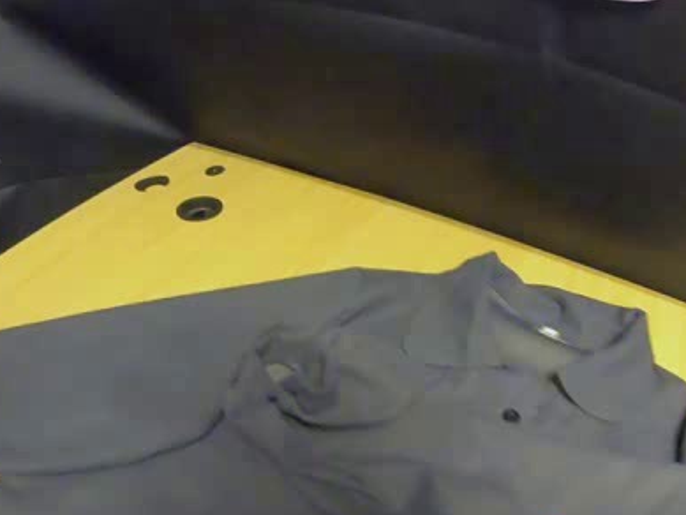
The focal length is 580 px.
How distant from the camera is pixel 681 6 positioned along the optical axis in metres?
0.310

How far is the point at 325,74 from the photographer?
537mm

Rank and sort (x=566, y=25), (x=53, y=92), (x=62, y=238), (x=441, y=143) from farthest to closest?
(x=53, y=92) > (x=62, y=238) > (x=441, y=143) > (x=566, y=25)

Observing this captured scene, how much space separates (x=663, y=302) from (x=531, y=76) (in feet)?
1.007

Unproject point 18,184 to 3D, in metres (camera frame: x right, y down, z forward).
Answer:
(-0.597, -0.165, 0.915)

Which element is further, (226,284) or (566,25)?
(226,284)

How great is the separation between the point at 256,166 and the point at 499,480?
1.837 ft

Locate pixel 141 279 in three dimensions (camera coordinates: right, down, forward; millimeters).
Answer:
(-211, 23, 566)

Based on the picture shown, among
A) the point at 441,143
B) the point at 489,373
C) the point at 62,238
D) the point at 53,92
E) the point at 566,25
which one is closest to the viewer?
the point at 566,25

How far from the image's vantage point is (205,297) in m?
0.523

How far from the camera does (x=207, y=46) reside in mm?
580

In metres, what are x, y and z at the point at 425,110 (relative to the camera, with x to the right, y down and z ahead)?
(0.077, -0.160, 0.517)

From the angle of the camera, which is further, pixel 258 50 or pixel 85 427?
pixel 258 50

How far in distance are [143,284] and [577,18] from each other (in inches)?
19.09

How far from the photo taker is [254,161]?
768 mm

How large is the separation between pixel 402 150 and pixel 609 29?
0.268 metres

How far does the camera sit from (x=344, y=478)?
355 mm

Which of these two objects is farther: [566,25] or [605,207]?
[605,207]

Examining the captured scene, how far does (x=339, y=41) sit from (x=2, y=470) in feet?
1.623

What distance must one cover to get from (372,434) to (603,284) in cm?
32.7

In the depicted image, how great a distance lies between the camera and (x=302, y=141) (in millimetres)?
651

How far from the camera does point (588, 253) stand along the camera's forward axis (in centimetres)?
55.6

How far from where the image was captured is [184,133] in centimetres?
76.5
